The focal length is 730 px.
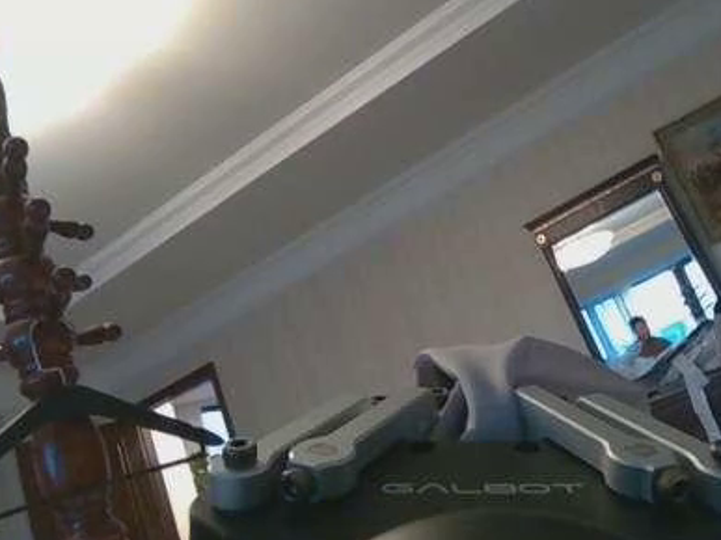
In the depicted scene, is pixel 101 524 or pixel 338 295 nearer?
pixel 101 524

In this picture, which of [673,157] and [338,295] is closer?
[673,157]

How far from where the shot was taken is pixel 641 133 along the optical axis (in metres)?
3.479

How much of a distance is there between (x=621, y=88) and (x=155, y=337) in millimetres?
3490

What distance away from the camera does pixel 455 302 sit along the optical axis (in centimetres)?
402.3

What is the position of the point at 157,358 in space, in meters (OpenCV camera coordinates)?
(-1.401, 0.606, 5.270)

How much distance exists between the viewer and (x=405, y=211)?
4209mm

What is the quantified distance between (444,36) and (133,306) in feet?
8.740

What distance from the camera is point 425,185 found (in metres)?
4.110

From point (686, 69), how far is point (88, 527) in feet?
10.993

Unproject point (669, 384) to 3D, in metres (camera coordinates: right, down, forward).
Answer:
(1.279, 0.474, 2.951)

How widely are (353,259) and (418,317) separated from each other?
1.828 feet

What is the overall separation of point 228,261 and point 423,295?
1.204 metres

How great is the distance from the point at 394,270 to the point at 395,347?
0.437 meters

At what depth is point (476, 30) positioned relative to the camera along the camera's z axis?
2929 millimetres

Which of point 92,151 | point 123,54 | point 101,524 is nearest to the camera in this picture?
point 101,524

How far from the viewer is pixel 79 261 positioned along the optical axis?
13.129 feet

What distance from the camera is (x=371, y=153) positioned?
12.143 feet

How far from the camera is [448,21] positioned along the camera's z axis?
9.652 feet

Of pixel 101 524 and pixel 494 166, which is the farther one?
pixel 494 166

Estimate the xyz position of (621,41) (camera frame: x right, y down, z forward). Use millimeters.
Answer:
(1306, -1143, 3471)

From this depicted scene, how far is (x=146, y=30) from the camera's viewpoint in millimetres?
2447

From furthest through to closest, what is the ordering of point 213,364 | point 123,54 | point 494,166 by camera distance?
point 213,364 > point 494,166 > point 123,54
